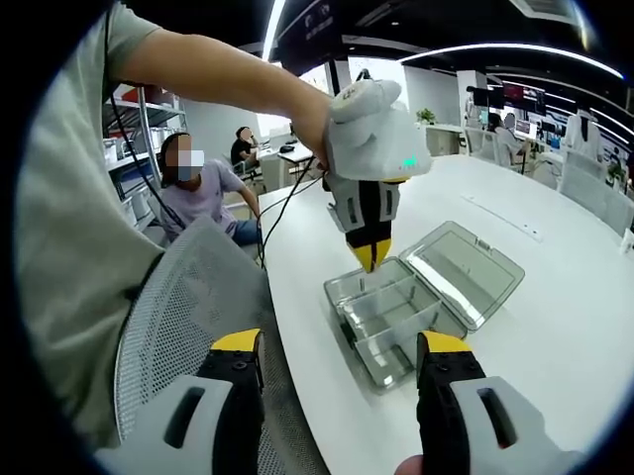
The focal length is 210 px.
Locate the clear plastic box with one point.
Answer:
[386,317]

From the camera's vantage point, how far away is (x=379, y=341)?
0.670ft

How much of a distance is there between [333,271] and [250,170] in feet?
10.749

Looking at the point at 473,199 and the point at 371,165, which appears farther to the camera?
the point at 473,199

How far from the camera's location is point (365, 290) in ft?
1.020

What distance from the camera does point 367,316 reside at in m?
0.266

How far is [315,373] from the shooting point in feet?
0.703

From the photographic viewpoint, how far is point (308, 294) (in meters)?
0.329

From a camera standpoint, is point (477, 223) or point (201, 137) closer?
point (477, 223)

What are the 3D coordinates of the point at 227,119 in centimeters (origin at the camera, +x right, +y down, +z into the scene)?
(-182.1, -211.0, 284.1)

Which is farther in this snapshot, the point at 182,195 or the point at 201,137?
the point at 201,137

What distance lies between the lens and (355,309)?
246 mm

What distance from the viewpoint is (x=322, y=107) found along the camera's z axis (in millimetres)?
171

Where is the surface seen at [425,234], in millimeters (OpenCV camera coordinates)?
(201, -14, 421)

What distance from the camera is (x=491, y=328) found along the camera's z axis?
0.209 meters

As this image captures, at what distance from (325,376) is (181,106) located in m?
3.938

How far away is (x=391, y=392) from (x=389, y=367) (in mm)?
32

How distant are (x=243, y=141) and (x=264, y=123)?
0.537 m
